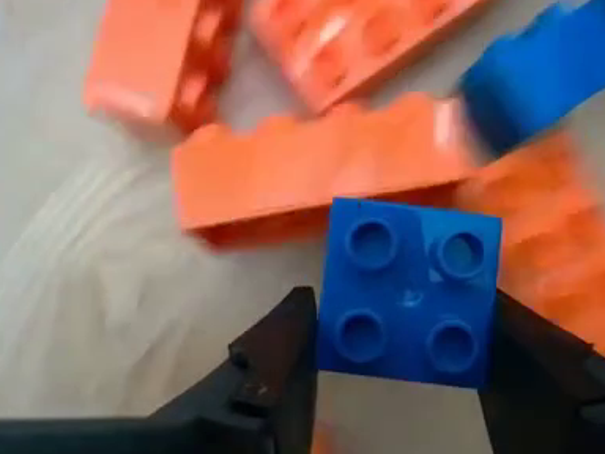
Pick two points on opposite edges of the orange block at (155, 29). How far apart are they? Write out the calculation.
True size ≈ 3.2 cm
Endpoints: (105, 18), (231, 46)
Size in pixels = √((231 - 105)² + (46 - 18)²) = 129 px
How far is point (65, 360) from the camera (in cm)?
13.7
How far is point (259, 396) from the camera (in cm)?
6.3
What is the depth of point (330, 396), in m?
0.143
